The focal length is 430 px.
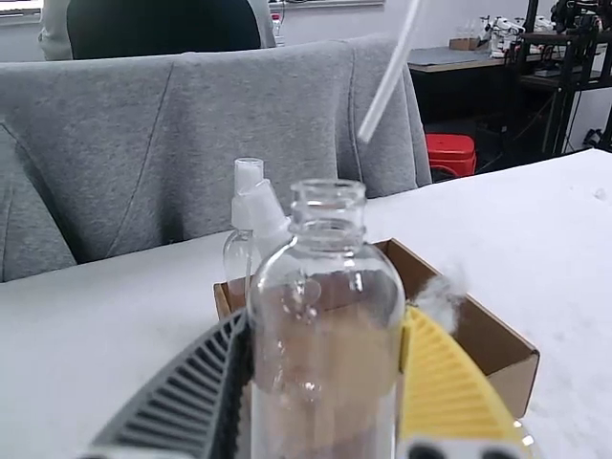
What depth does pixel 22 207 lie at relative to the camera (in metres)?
0.409

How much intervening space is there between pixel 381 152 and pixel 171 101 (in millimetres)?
249

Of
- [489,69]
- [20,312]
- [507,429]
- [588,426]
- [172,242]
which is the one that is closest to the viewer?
[507,429]

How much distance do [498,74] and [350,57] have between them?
1.586 metres

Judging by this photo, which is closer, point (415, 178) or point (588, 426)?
point (588, 426)

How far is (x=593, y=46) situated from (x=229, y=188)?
157.2 centimetres

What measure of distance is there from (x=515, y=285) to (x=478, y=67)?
1617 millimetres

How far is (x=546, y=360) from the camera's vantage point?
29.6 cm

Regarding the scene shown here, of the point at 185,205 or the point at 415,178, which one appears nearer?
the point at 185,205

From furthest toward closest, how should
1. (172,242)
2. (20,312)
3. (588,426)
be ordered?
1. (172,242)
2. (20,312)
3. (588,426)

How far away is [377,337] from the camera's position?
4.20 inches

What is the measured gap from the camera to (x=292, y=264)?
0.108 metres

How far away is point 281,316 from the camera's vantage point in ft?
0.346

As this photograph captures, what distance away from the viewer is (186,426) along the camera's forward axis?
82mm

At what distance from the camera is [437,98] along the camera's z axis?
70.28 inches

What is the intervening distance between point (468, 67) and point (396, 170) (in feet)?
4.396

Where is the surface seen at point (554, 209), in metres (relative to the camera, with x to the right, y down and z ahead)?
(0.280, -0.024, 0.492)

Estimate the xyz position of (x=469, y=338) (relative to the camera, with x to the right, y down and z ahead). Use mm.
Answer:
(106, 70, 282)

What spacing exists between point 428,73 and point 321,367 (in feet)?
5.924

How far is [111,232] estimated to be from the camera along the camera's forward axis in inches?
17.81

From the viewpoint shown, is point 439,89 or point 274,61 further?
point 439,89

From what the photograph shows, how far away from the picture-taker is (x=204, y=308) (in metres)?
0.372

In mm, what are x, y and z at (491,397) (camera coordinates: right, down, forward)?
(37, 33, 86)
